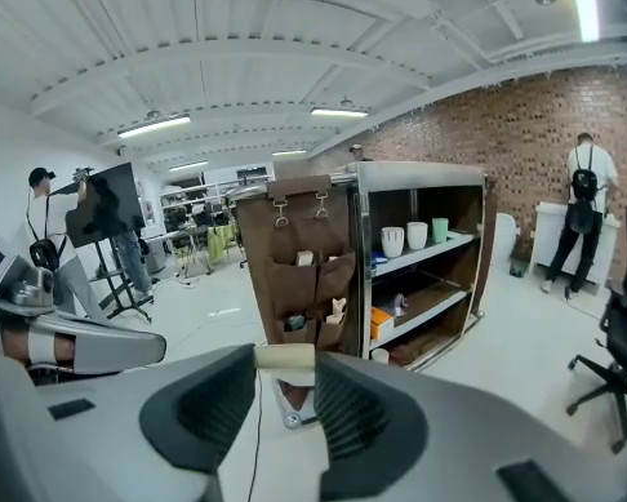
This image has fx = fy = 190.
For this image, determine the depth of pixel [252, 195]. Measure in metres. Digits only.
0.398
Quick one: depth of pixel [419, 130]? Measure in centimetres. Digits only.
297.9
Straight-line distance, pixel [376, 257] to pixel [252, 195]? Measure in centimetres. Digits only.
44.3
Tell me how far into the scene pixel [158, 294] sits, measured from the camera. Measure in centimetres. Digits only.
225.8
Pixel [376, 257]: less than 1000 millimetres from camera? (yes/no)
yes
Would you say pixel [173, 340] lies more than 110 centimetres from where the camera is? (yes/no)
yes
